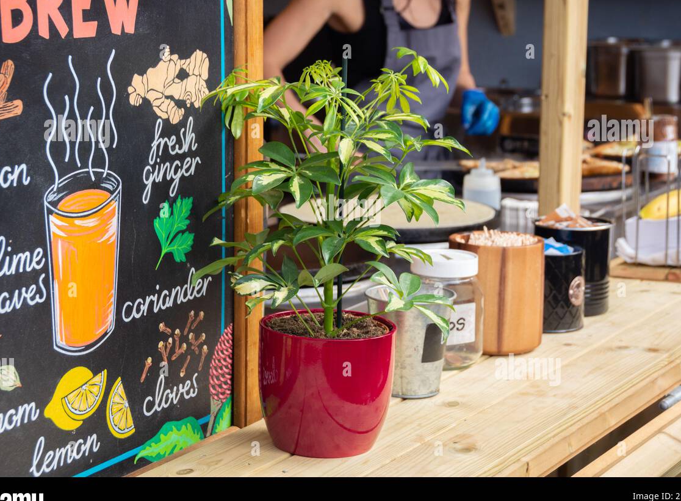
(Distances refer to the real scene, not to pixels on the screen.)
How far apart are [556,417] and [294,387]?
430 mm

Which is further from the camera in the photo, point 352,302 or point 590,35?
point 590,35

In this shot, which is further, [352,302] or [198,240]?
[352,302]

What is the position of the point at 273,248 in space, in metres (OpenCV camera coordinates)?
(-0.08, 0.00, 1.11)

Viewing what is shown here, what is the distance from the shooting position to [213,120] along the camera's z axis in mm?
1214

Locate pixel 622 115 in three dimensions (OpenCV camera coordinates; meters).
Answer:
(1.31, -0.62, 4.23)

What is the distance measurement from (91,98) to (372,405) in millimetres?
504

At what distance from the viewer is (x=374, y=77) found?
11.8 ft

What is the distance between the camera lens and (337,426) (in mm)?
1161

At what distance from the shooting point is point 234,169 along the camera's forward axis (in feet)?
4.13

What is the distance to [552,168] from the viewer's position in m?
2.09

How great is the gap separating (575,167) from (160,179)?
126cm

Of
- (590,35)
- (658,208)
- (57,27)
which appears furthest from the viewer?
(590,35)

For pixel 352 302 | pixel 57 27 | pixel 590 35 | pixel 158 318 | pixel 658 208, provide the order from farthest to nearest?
pixel 590 35 → pixel 658 208 → pixel 352 302 → pixel 158 318 → pixel 57 27

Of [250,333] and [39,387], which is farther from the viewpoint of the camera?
[250,333]

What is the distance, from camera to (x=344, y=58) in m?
1.07

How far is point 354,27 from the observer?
3369 mm

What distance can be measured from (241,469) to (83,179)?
1.34 ft

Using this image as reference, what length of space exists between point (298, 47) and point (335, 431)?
2268 millimetres

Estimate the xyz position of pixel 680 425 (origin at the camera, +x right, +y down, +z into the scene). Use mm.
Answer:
(576, 296, 1549)

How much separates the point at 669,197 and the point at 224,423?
4.56ft

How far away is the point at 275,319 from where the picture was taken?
47.7 inches

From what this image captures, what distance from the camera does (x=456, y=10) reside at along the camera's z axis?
154 inches
